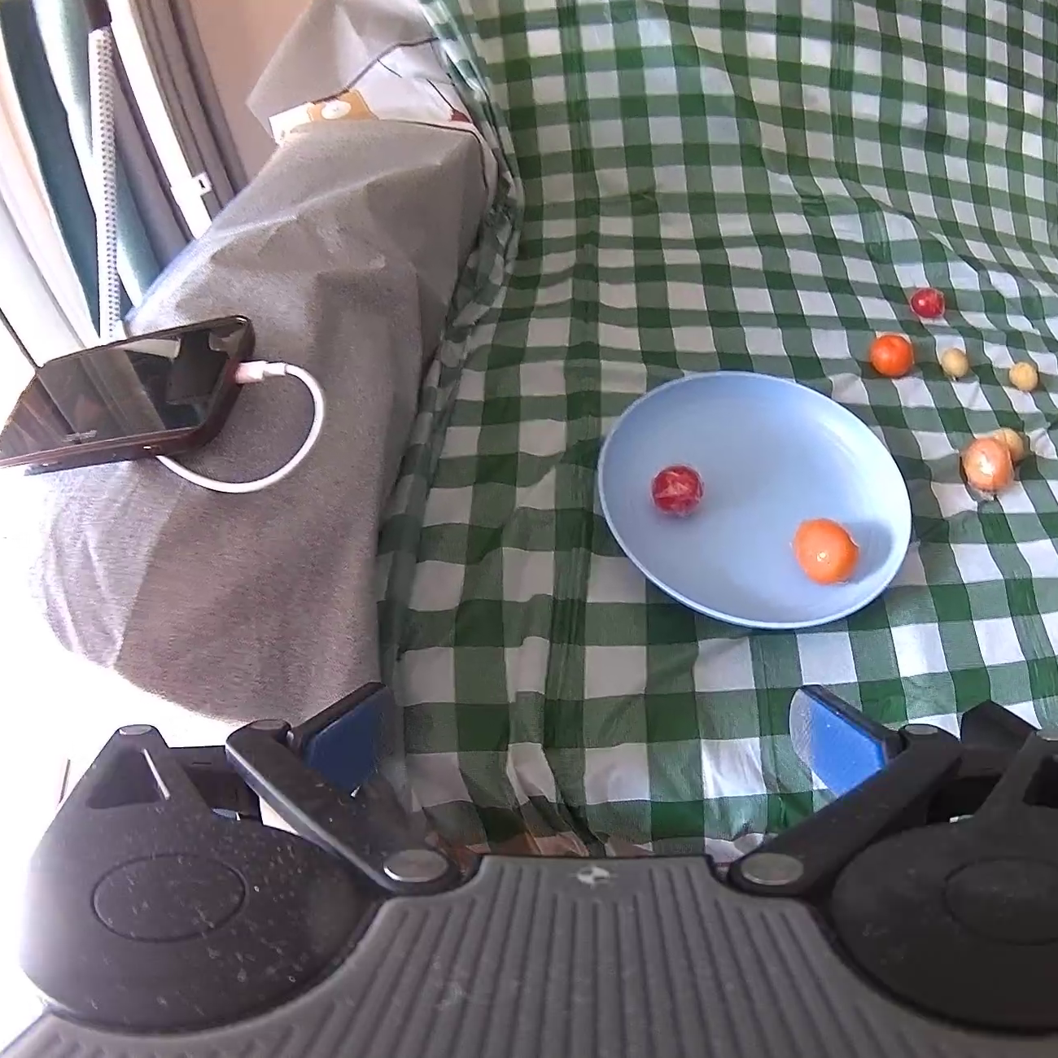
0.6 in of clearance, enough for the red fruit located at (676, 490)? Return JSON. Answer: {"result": false}
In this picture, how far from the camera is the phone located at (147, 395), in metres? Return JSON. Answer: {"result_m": 0.212}
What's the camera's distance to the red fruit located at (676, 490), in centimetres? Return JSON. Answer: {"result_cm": 35.3}
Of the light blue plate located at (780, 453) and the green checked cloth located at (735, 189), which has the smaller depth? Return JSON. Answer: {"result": "light blue plate"}
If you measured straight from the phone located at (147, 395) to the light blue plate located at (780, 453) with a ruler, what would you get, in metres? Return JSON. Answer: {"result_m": 0.375}
